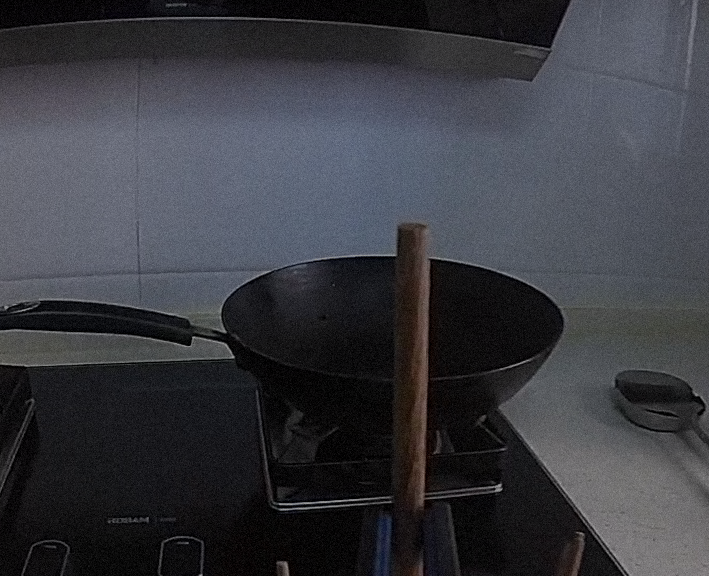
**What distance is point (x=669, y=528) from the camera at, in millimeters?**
526 mm

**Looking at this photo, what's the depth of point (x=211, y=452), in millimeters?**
606 mm

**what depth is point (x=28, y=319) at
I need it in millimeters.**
476 mm

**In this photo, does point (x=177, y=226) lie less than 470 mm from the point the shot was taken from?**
No

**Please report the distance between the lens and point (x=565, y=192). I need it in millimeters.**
905 mm

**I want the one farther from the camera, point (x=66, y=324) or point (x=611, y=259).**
Point (x=611, y=259)

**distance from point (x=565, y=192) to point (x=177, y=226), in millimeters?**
543 mm

